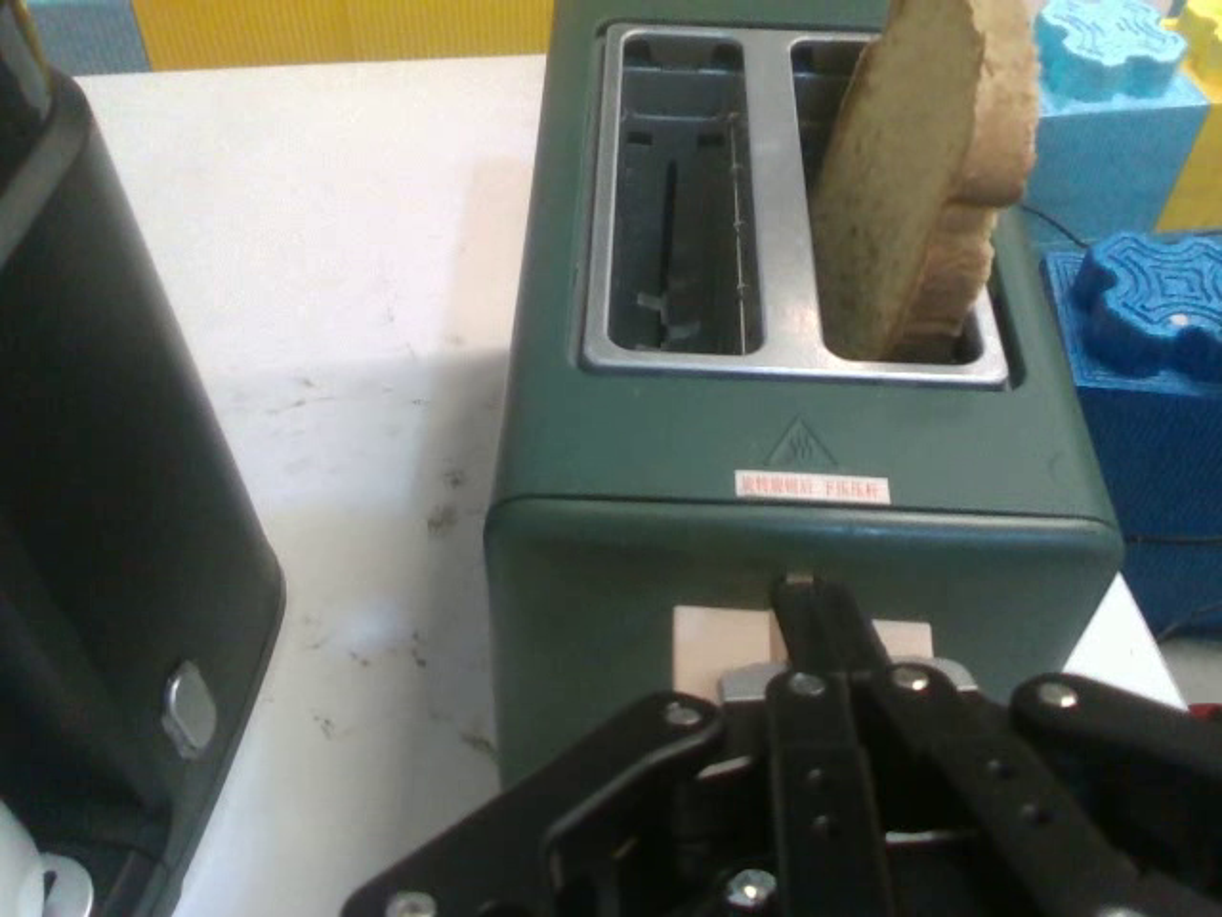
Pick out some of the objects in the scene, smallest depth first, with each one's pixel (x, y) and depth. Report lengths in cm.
- green toaster: [682, 426], 23.7 cm
- bread slice: [932, 136], 26.3 cm
- light blue block: [79, 37], 82.0 cm
- blue plastic block: [1140, 318], 84.9 cm
- blue plastic block: [1119, 121], 111.7 cm
- light blue block: [1102, 169], 115.4 cm

